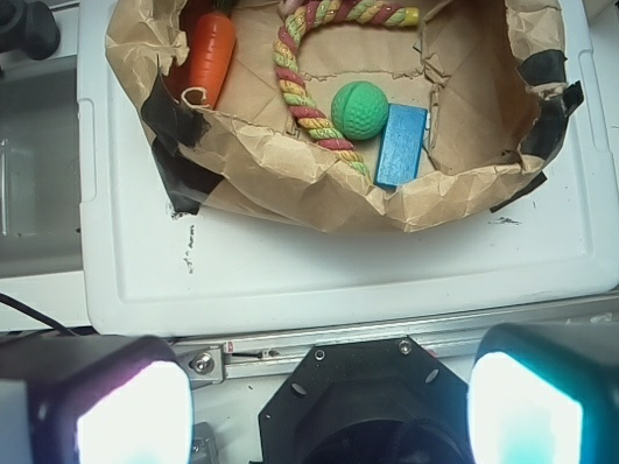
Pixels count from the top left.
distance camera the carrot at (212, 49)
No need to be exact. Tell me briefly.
Approximately 29 cm.
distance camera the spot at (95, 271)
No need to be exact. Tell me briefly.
Approximately 31 cm.
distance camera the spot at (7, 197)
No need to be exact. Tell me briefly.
Approximately 33 cm.
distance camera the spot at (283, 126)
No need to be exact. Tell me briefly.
Approximately 30 cm.
